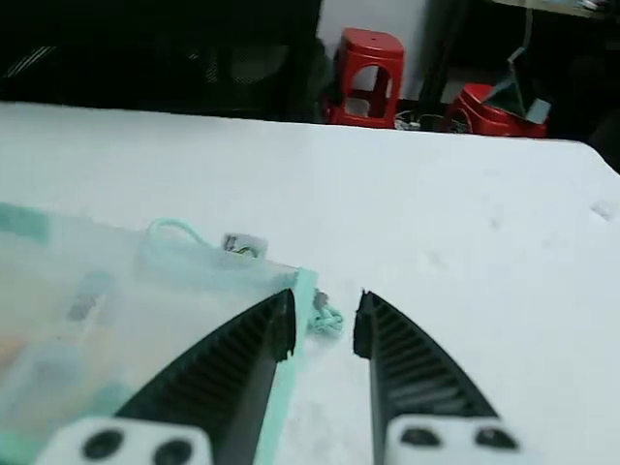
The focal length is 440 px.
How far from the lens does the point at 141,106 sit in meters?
0.509

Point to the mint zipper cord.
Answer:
(326, 318)

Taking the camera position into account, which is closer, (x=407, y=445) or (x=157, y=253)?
(x=407, y=445)

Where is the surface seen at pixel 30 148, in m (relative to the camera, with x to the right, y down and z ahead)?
(-0.234, -0.068, 0.355)

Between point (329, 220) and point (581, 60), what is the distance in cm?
151.5

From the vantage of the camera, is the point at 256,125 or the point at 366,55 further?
the point at 366,55

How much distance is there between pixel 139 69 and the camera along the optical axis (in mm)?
479

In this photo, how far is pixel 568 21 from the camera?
1.455m

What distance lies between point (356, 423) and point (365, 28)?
5.649 feet

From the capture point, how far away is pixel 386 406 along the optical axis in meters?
0.087

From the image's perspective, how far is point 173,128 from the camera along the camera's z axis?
0.411 m

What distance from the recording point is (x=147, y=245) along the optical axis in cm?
29.2

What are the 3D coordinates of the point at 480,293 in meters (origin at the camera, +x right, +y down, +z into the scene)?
(0.113, 0.042, 0.307)

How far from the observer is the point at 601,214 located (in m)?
0.410

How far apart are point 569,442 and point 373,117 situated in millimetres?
1693

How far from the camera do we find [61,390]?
21.0cm

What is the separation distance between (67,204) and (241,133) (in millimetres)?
170

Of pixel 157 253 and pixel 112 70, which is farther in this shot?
pixel 112 70
